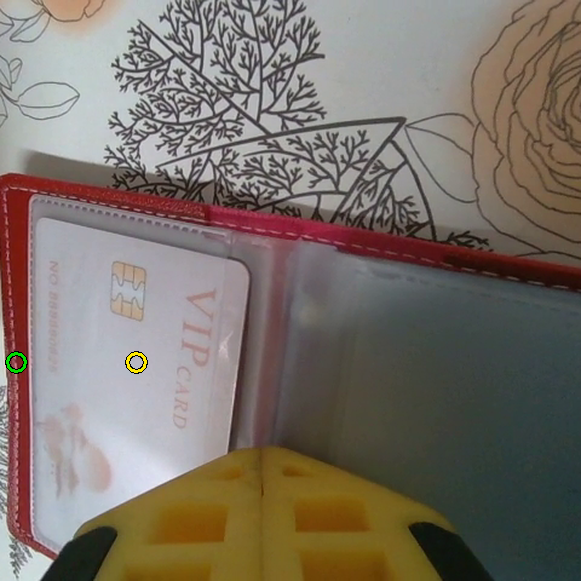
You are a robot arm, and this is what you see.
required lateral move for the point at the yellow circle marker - Left.
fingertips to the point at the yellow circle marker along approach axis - 2.0 cm.
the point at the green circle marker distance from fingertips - 7.5 cm.
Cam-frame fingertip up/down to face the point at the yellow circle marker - Up.
